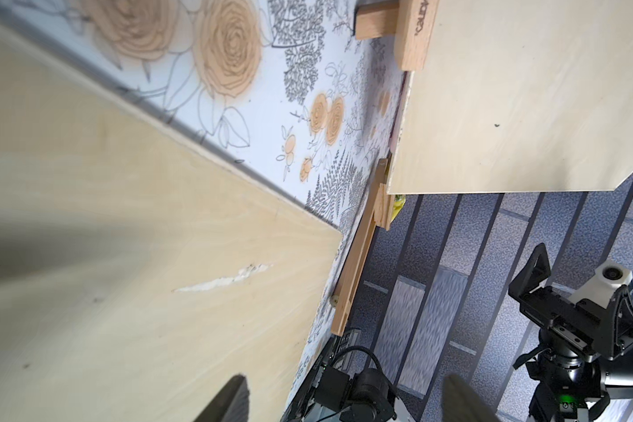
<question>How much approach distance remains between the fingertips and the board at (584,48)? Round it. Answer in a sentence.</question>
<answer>That'd be 20cm.</answer>
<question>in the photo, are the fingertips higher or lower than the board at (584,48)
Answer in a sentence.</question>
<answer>In the photo, the fingertips appear lower than the board at (584,48).</answer>
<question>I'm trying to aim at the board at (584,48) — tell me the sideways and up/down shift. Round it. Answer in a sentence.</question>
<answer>It needs 19cm to the right and 9cm up.</answer>
